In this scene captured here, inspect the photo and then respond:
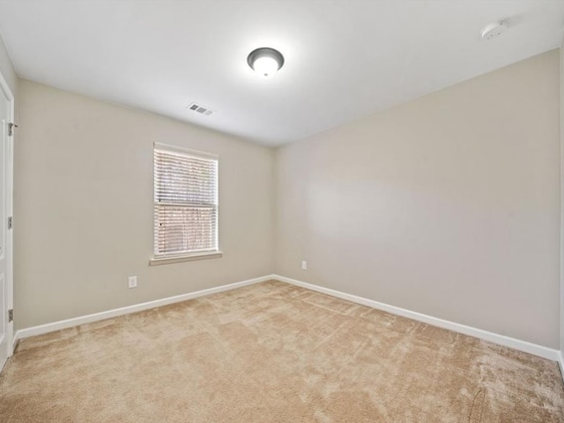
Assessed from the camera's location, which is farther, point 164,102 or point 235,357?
point 164,102

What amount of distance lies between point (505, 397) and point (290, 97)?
9.79 feet

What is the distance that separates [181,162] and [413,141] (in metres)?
2.87

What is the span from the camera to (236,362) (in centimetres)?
197

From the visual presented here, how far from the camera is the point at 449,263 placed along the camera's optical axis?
2.57 metres

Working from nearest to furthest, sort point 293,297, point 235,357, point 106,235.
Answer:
point 235,357, point 106,235, point 293,297

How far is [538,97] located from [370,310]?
254 centimetres

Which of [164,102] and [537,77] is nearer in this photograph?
[537,77]

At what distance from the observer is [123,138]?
2.88 m

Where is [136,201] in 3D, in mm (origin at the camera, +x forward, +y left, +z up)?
(2972, 1716, 113)

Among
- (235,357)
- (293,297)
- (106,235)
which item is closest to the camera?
(235,357)

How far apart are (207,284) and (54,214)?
1.93 meters

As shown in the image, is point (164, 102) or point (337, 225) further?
point (337, 225)

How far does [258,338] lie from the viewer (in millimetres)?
2353

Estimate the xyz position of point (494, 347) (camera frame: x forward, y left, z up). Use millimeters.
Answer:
(2212, -1828, -1169)

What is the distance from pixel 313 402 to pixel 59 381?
172 centimetres

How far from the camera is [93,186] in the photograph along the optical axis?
105 inches

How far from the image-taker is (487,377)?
5.95 feet

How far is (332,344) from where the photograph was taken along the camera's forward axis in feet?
7.42

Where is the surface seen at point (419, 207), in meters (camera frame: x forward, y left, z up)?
(2.78, -1.49, 0.04)

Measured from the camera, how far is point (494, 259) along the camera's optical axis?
2304mm

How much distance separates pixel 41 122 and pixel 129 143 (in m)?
0.75

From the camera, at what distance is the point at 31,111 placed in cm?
234
